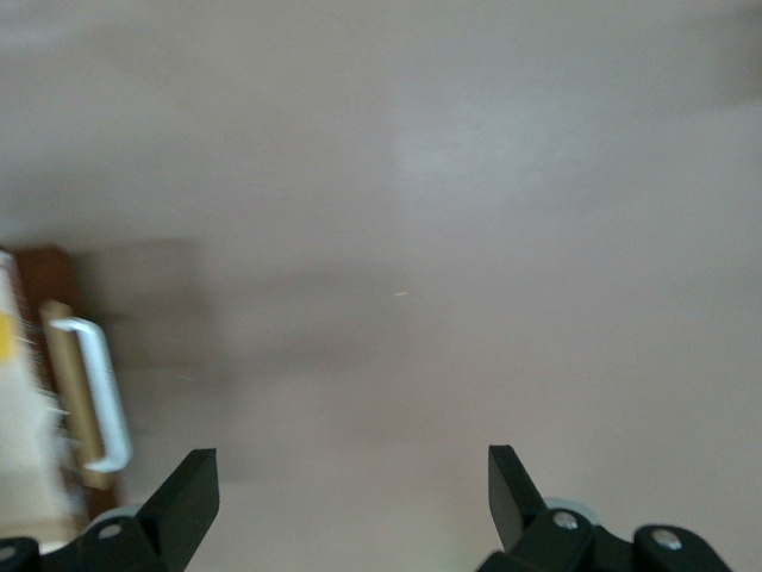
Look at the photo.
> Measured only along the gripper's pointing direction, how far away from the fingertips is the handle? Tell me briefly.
About 31.6 centimeters, forward only.
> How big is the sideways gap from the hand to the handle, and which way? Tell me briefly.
Should be 28.3 centimeters to the left.
